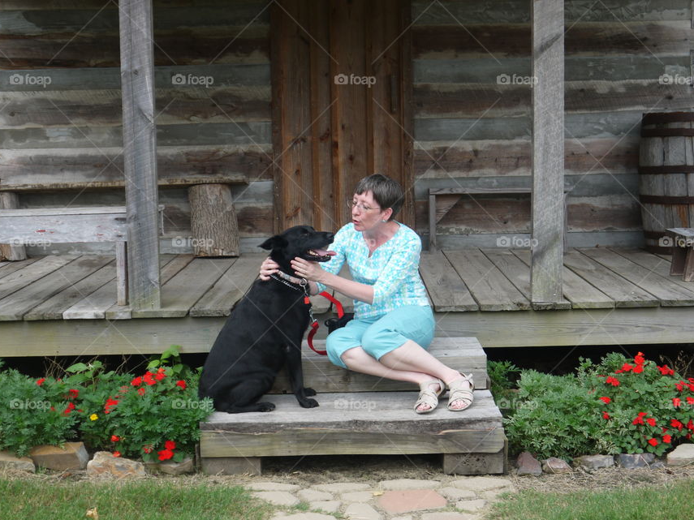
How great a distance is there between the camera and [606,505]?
154 inches

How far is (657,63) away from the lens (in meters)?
7.64

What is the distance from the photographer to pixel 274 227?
25.7ft

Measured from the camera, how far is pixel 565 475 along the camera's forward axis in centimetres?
454

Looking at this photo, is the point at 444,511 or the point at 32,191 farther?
the point at 32,191

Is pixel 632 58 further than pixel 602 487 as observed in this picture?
Yes

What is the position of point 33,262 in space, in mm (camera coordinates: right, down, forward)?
(-2870, 22, 7548)

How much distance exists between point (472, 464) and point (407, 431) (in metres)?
0.40

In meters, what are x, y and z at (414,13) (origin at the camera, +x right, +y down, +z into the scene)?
(0.61, -2.23, 7.48)

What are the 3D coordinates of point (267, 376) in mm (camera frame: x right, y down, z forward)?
(-447, 651, 4637)

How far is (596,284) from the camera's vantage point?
6150 millimetres

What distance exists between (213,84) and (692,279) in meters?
4.42

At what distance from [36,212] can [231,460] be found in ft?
7.79

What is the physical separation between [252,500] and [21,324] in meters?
2.43

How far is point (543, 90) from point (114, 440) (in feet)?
11.0

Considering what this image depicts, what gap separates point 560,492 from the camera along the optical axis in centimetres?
428

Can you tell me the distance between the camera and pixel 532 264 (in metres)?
5.60

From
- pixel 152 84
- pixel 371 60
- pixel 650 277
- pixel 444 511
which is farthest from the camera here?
pixel 371 60

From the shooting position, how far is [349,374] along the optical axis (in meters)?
5.00

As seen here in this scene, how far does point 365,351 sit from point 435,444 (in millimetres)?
647

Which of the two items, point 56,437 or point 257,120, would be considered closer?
point 56,437

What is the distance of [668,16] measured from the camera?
7.61 meters

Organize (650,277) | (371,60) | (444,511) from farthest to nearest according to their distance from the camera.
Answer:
(371,60), (650,277), (444,511)
